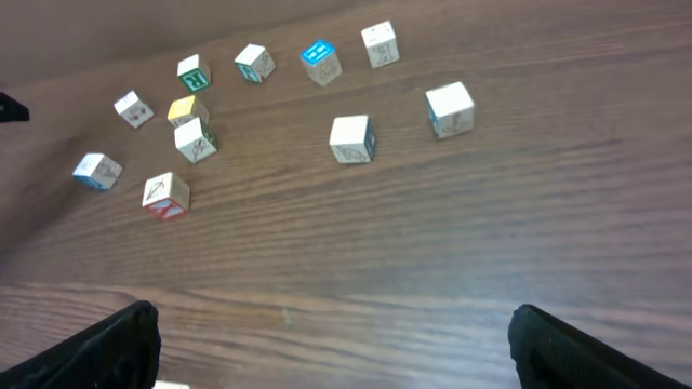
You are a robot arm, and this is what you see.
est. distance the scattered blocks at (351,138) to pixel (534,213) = 14.6 cm.
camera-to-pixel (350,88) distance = 36.7 cm.
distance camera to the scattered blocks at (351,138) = 28.9 cm.
